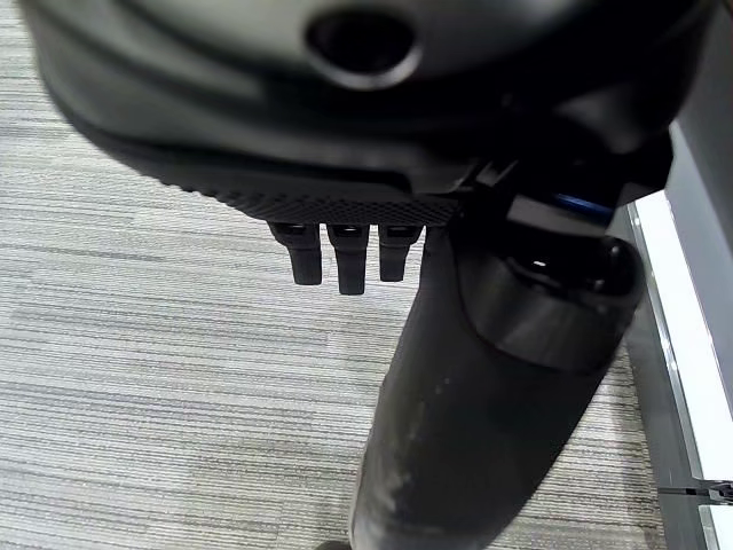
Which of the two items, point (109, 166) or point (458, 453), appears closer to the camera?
point (458, 453)

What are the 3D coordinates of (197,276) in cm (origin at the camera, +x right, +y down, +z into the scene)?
(-28.5, -2.4, 54.9)

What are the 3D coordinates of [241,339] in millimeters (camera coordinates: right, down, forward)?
(-201, 69, 509)

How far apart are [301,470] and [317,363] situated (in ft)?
0.44

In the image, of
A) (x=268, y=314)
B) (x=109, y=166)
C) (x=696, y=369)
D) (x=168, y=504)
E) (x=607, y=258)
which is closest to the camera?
(x=607, y=258)

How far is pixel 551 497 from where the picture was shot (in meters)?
0.44

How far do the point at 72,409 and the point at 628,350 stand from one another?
0.76m

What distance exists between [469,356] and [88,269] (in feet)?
2.23

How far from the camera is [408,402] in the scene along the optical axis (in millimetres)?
69

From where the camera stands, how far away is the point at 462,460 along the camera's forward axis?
6.6cm

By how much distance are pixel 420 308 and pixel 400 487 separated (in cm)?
3.7

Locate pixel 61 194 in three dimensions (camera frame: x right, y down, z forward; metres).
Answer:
(-0.554, -0.171, 0.612)

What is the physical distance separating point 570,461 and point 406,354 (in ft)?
1.64

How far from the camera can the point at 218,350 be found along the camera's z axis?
19.78 inches

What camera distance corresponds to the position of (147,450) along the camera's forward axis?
445mm

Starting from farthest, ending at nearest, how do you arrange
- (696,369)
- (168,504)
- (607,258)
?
(168,504), (696,369), (607,258)

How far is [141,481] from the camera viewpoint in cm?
42.8

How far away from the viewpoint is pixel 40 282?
0.54 m

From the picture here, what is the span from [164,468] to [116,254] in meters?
0.34

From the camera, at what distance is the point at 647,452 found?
458 millimetres

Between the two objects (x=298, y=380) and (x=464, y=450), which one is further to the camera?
(x=298, y=380)

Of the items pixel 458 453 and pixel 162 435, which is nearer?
pixel 458 453

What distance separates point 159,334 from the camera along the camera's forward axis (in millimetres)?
510
